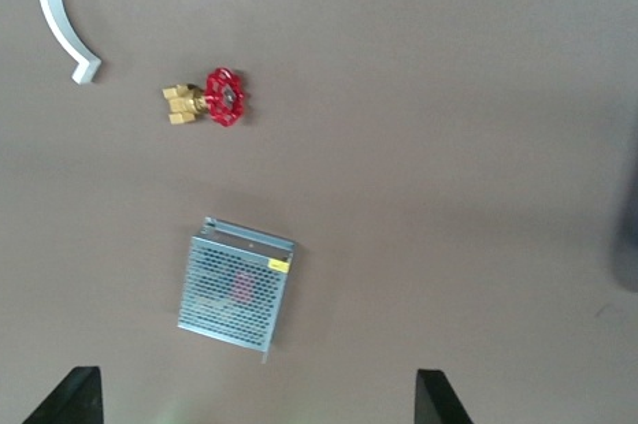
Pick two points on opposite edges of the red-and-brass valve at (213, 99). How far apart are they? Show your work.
Physical span ≈ 7.1 cm
Edge pixels: (170, 111), (243, 92)
Span in pixels = √((243 - 170)² + (111 - 92)²) = 75 px
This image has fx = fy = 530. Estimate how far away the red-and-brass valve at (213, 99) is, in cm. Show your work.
Depth = focal length · physical span / span in pixels = 530 · 7.1 / 75 = 50.2 cm
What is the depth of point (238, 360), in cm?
60.6
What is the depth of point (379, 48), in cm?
46.9
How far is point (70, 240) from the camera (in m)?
0.592
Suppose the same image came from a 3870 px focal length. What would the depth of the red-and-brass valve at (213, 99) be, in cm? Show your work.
Depth = focal length · physical span / span in pixels = 3870 · 7.1 / 75 = 366.4 cm
